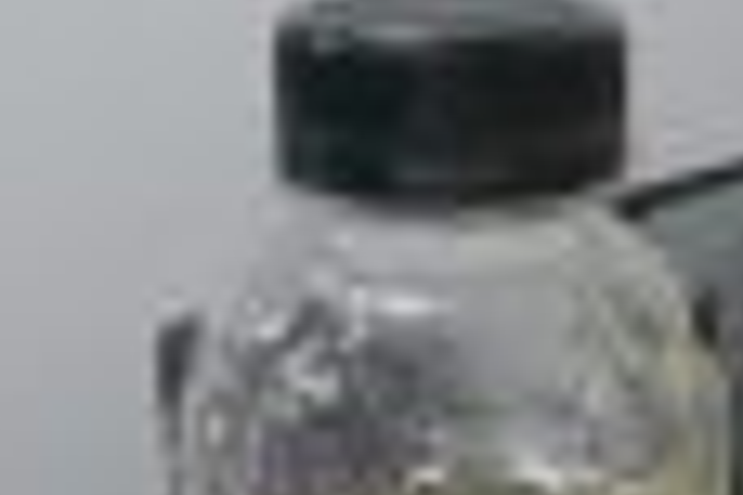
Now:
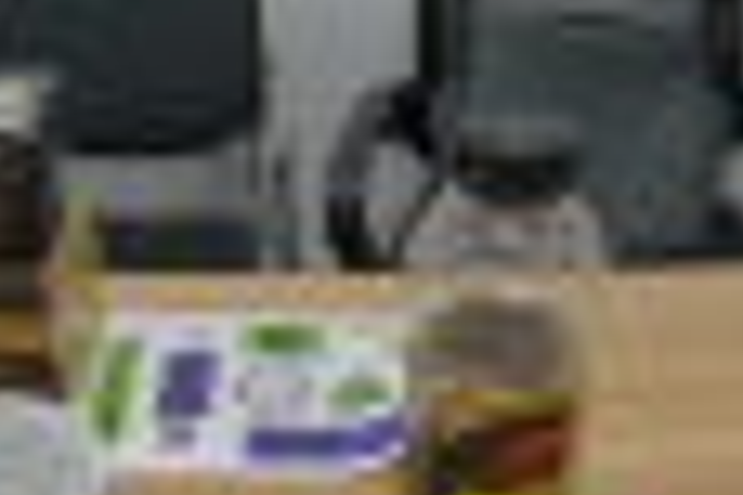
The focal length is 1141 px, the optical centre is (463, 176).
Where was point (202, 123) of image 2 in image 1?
out of view
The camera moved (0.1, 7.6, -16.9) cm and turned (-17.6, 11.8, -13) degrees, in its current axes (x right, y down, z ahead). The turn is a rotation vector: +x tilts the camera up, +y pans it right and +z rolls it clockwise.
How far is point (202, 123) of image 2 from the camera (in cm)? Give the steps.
Same point in image 1: out of view, so can't triangulate
Estimated depth ≈ 149.3 cm
